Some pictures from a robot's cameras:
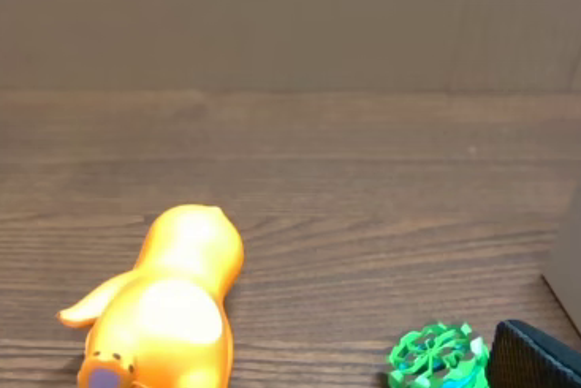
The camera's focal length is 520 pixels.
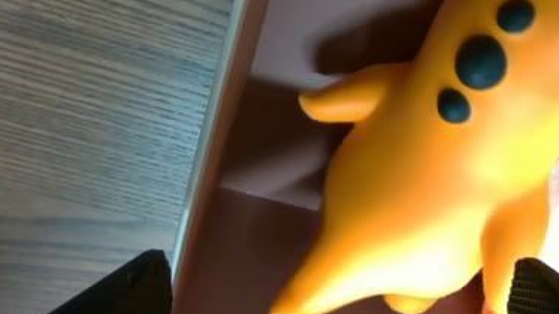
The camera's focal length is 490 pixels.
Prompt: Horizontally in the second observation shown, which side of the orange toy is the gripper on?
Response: left

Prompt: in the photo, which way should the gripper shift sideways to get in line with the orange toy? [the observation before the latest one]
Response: left

